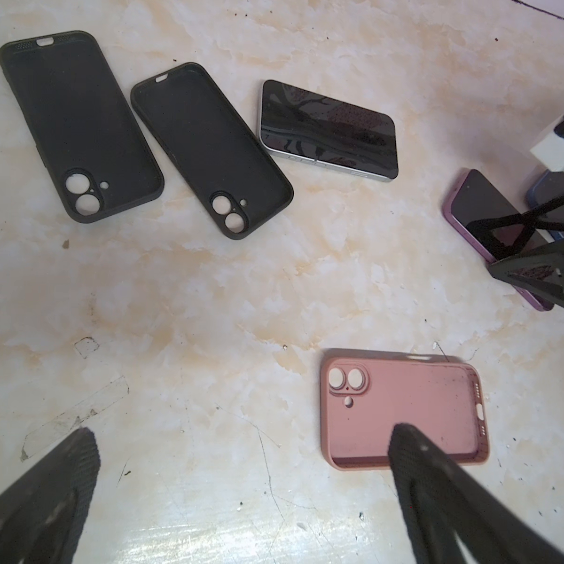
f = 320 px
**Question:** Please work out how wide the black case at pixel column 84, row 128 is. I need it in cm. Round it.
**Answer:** ~7 centimeters.

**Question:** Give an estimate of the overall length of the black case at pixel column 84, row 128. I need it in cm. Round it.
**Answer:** ~14 centimeters.

